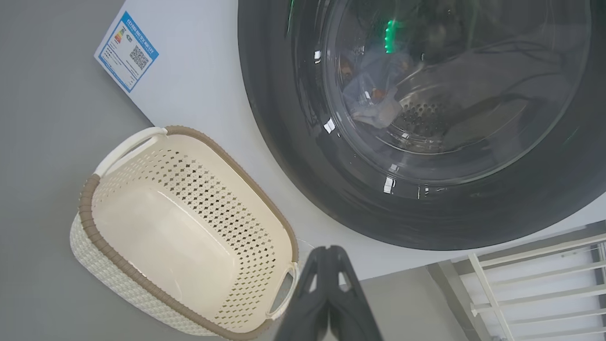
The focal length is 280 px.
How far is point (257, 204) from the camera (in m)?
0.483
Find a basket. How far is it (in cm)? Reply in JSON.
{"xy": [182, 237], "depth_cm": 47.7}
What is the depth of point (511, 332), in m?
1.637
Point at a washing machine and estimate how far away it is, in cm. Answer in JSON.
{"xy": [547, 82], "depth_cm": 29.4}
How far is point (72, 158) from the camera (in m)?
0.378
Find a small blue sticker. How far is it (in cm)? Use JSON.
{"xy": [128, 56], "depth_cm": 40.5}
